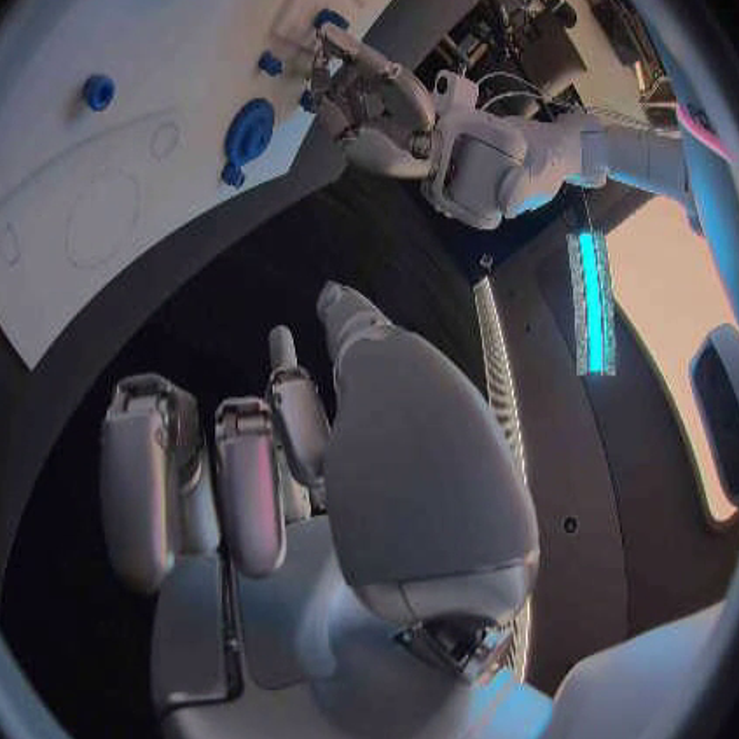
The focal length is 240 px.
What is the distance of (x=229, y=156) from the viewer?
17.0 cm

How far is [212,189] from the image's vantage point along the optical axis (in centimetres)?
19.0

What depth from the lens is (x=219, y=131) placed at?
14.2 cm

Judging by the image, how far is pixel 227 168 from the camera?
185 mm

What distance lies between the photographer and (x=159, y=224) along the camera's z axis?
14.6 centimetres

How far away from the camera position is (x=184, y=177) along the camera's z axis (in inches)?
5.52

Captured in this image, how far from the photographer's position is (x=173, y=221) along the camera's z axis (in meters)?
0.162
